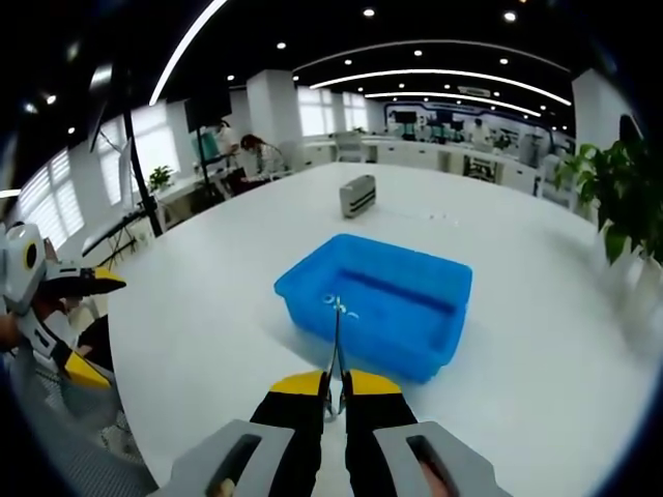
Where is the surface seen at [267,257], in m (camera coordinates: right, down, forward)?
(-0.110, -0.013, 0.352)

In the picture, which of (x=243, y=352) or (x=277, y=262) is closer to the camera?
(x=243, y=352)

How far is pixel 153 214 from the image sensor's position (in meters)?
0.64

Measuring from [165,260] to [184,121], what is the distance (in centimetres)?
451.9

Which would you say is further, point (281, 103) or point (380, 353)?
point (281, 103)

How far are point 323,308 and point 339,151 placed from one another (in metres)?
3.13

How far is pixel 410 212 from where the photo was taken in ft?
1.48

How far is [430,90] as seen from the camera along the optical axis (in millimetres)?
4013

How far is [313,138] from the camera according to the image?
4942mm

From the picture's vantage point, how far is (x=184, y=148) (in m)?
3.12

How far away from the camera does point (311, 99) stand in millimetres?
4474

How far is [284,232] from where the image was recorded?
1.399ft

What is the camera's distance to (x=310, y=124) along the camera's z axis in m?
4.76

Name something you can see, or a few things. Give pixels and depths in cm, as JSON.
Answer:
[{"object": "container", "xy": [414, 312], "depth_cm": 22.6}]

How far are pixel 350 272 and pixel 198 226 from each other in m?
0.51

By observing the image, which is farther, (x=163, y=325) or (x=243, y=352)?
(x=163, y=325)

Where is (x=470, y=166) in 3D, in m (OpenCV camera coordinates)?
(3.045, -2.213, 3.833)

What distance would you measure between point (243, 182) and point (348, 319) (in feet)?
7.72
